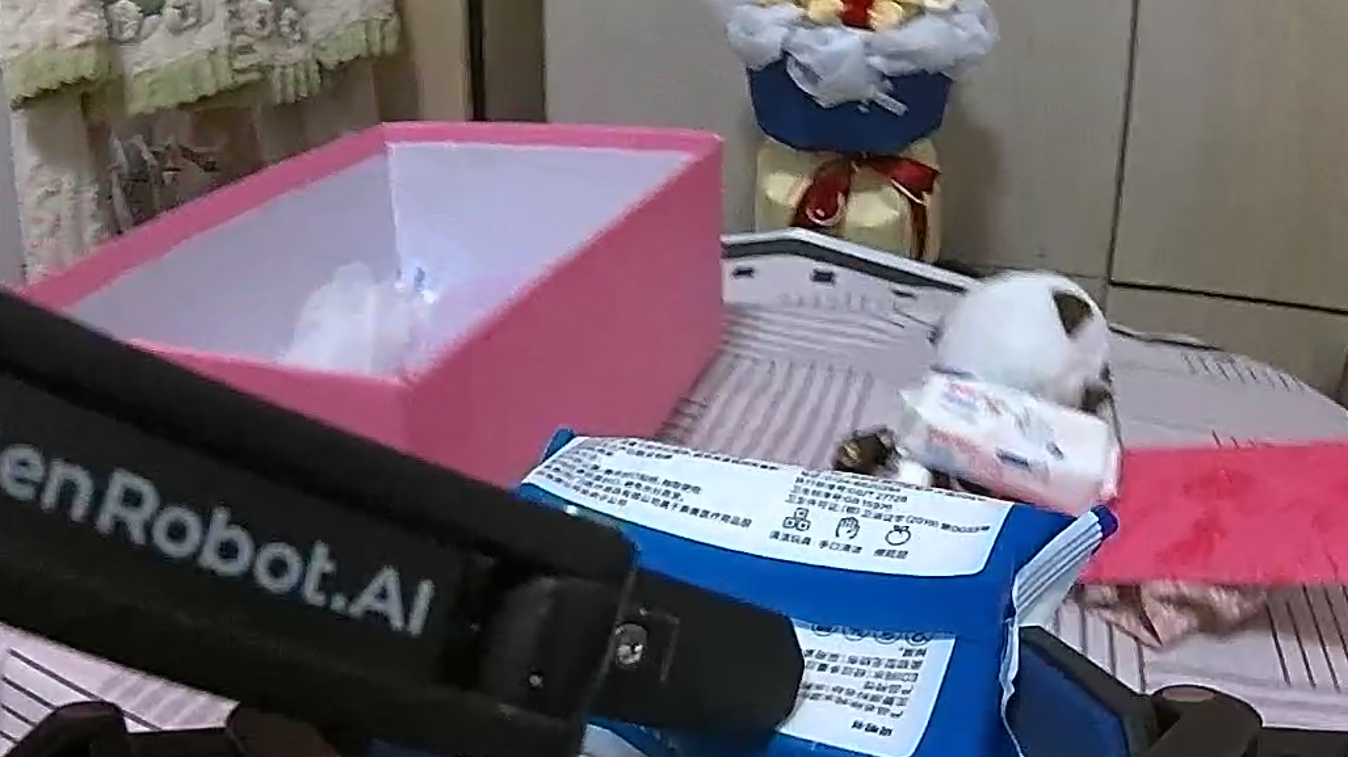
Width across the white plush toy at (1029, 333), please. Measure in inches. 2.8 in.
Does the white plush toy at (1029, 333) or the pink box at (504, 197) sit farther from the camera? The pink box.
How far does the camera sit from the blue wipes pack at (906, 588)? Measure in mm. 142 mm.
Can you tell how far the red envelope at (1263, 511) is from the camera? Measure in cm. 32.3 cm.
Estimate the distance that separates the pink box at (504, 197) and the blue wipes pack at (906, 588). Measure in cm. 42.8 cm.
